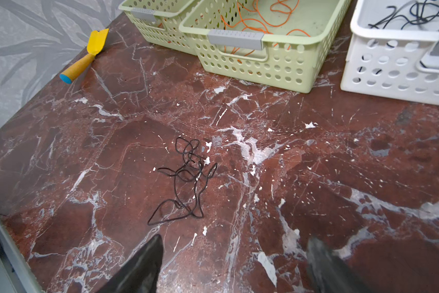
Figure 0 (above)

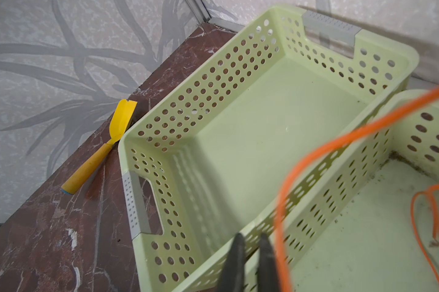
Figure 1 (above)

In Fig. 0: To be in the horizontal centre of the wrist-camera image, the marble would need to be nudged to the left.
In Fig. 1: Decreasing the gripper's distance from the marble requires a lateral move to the left.
